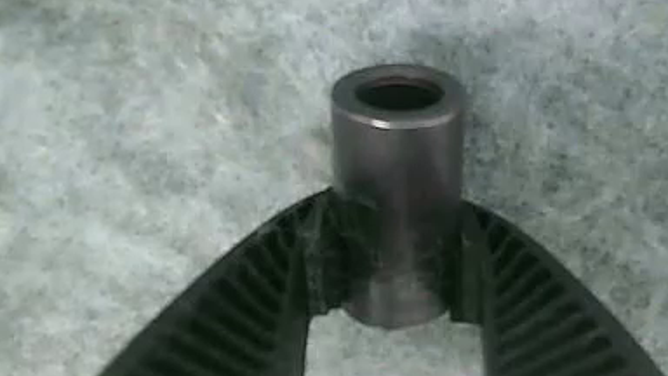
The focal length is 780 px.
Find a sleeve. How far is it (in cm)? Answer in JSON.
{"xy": [397, 140], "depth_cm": 10.4}
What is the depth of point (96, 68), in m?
0.12
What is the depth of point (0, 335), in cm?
12.7
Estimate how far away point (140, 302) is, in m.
0.13
